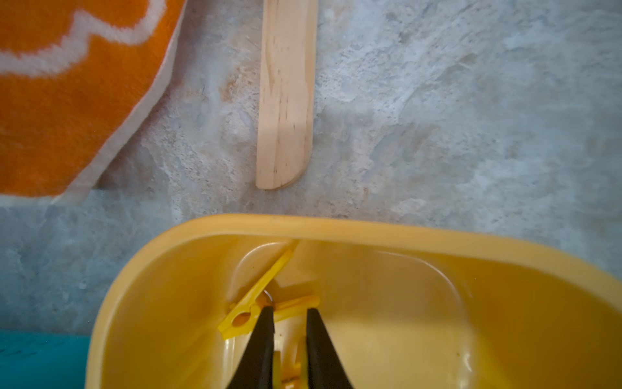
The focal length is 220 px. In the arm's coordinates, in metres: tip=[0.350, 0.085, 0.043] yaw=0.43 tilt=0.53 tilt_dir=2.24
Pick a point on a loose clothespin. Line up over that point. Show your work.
Loose clothespin: at (256, 296)
Going straight down, the gripper lands at: (305, 296)
Gap right in the picture ~ -0.025 m
Gap up in the picture ~ 0.001 m
Picture right, in the arm's axes = (cos(yaw), sin(yaw)) = (cos(0.43), sin(0.43)) = (0.909, 0.417)
Picture up, in the arm's axes = (-sin(yaw), cos(yaw)) = (-0.417, 0.909)
Move = gap right * picture right + gap up * picture up = -0.025 * (0.909, 0.417) + 0.001 * (-0.417, 0.909) = (-0.023, -0.010) m
New position = tip + move = (0.350, 0.085) + (-0.023, -0.010) = (0.327, 0.075) m
Length of the move = sqrt((-0.023)**2 + (-0.010)**2) = 0.025 m
Lined up to begin with (within 0.02 m)? 0.025 >= 0.02, so no
